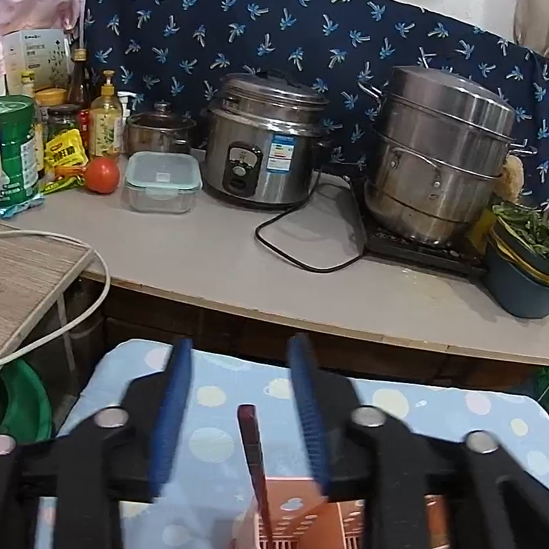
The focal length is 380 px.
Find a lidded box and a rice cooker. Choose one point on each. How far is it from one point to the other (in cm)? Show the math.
Lidded box: at (162, 181), depth ≈ 70.3 cm
Rice cooker: at (267, 151), depth ≈ 73.2 cm
Gap across the image ≈ 20.8 cm
Depth gap = 73.2 - 70.3 = 2.9 cm
Distance = √(gap across the image² + depth gap²) = √(20.8² + 2.9²) = 21.0 cm
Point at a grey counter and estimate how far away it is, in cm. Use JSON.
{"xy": [238, 269], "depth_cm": 61.4}
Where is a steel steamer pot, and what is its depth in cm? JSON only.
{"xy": [440, 151], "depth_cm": 60.0}
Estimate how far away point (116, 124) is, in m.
0.874
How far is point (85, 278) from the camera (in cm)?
54.7
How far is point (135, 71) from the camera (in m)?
1.007
